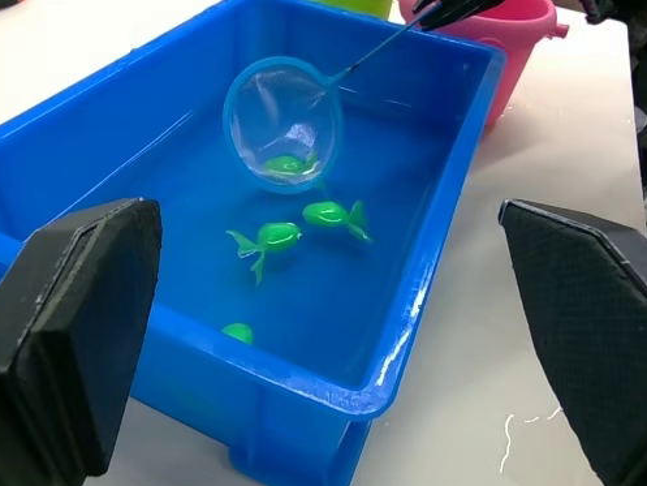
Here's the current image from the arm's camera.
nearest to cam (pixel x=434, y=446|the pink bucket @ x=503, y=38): Pixel x=434, y=446
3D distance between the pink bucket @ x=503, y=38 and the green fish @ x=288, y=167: 6 inches
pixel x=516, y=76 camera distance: 14 inches
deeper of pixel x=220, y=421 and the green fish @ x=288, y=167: The green fish @ x=288, y=167
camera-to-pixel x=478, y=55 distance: 12 inches
